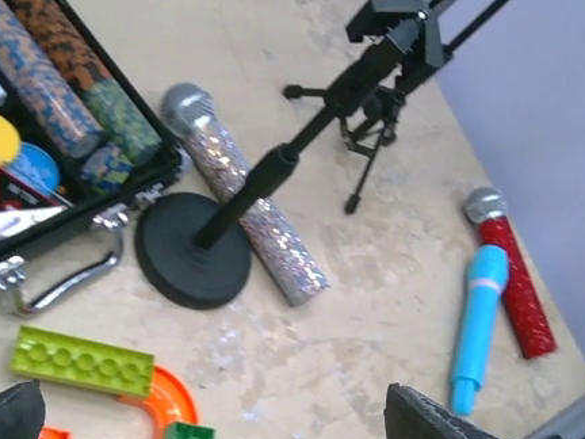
- the green toy brick at 54,357 observed depth: 0.392 m
- breadth of the green toy brick at 54,357: 0.033 m
- the green toy brick at 54,357 estimated length: 0.097 m
- depth of the light-blue microphone at 488,268: 0.696 m
- shallower of the red glitter microphone at 485,207 and the round-base stand at 198,275: the round-base stand
